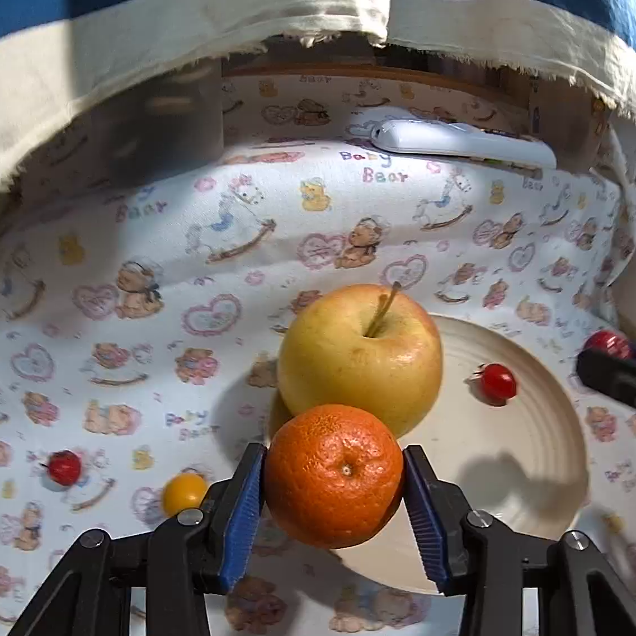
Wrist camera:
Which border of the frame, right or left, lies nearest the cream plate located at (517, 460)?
right
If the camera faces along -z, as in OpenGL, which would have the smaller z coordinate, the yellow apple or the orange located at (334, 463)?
the yellow apple
